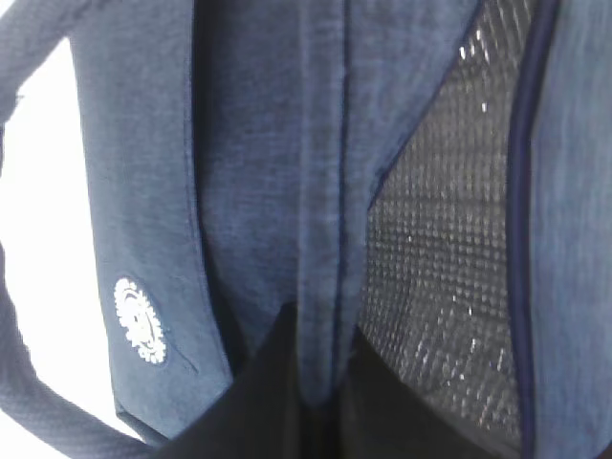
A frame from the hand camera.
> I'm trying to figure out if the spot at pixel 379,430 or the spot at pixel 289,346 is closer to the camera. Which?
the spot at pixel 379,430
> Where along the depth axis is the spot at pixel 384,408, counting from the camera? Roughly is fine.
Looks like 73 mm.
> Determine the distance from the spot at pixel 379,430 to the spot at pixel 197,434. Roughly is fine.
Approximately 26 mm.
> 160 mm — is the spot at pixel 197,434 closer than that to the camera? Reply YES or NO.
YES.
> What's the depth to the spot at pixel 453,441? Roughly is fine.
Roughly 64 mm from the viewpoint.
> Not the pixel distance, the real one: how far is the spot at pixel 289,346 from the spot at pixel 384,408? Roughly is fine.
It comes to 26 mm.
